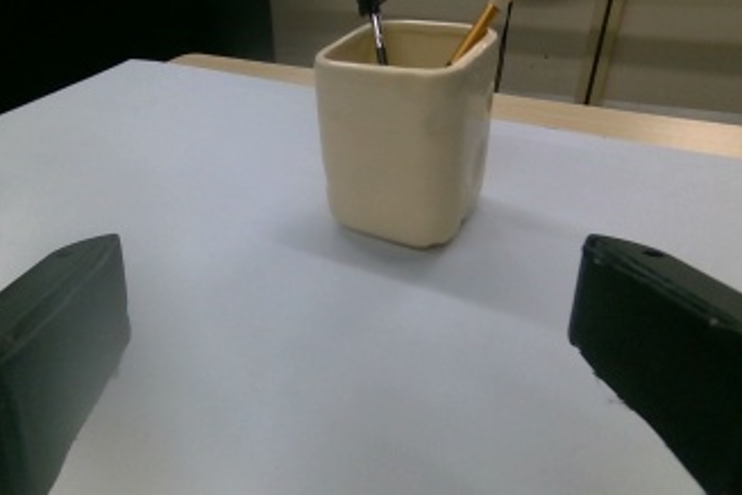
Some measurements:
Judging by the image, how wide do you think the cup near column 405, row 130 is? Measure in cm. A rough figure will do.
9
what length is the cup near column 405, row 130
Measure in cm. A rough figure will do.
13
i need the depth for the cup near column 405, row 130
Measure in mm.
244
